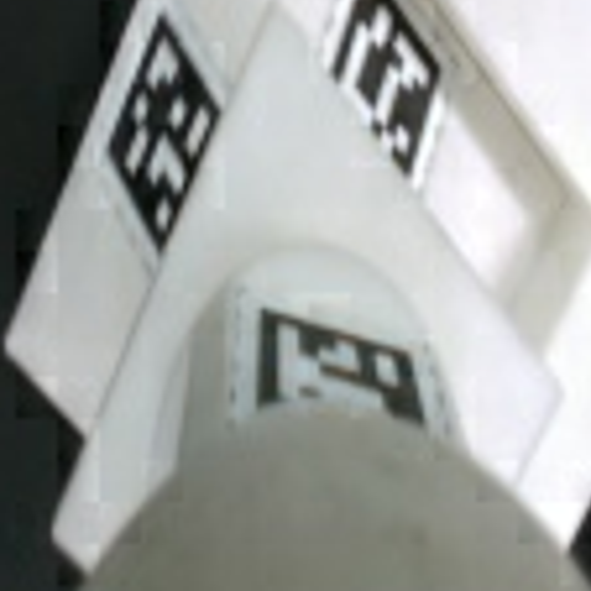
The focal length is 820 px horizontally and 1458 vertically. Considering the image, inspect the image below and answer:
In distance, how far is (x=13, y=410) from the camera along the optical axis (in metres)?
0.18

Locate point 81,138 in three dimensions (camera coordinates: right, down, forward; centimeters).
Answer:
(-4.6, -1.9, 17.6)

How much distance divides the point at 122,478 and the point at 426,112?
0.08m

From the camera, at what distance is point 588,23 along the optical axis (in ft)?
0.50

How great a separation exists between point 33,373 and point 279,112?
0.262ft

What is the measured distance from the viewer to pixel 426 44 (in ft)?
0.55

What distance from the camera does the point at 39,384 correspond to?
0.17m

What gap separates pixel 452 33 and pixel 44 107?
0.09 metres

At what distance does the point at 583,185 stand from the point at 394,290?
0.06m

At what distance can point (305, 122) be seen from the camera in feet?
0.39

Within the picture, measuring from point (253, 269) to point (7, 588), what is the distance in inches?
4.14

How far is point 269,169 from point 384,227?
0.058 feet

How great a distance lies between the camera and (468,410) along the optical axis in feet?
0.42

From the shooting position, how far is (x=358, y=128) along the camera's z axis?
0.12 meters

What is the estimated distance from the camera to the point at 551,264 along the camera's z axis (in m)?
0.17

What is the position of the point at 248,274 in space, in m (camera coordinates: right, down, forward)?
(-0.007, -0.002, 0.116)

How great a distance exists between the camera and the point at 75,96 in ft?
0.57

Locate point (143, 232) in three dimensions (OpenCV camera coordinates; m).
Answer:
(-0.030, -0.007, 0.162)
